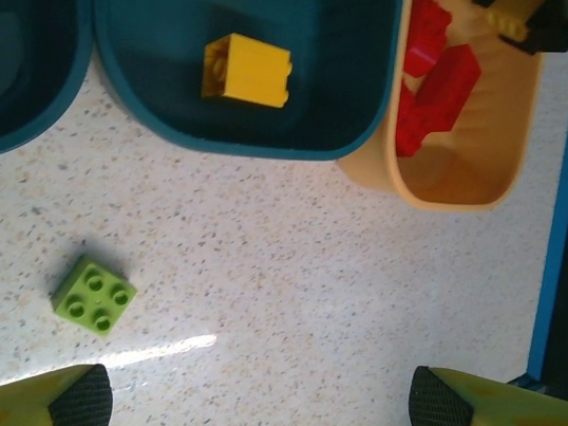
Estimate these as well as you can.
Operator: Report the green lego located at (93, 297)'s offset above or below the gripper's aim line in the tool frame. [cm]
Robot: down: 5.4
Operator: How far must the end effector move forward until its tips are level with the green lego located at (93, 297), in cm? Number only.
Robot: 10.9
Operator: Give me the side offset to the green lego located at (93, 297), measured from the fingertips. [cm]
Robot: left: 8.8
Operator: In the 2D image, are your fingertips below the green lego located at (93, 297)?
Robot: yes
